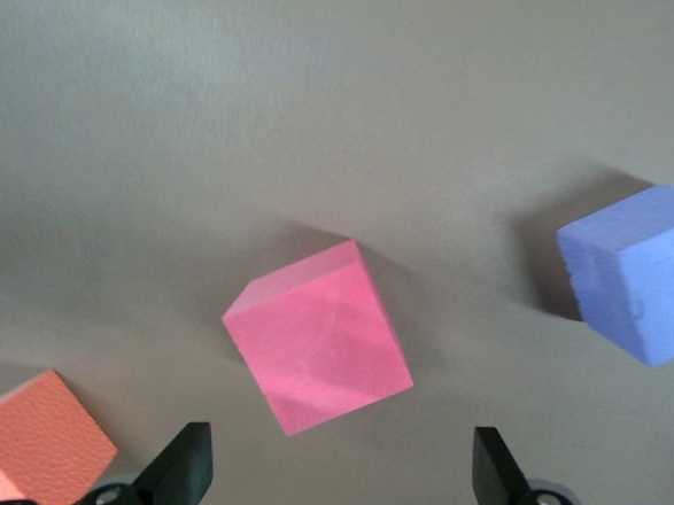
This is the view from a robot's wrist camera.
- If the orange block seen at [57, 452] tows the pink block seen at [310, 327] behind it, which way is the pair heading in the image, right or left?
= left
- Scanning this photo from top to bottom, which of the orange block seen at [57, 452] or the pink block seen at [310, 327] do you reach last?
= the orange block
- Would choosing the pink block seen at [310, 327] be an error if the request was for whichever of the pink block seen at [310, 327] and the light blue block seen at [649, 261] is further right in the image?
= yes
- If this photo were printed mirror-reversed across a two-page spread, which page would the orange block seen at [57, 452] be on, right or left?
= right
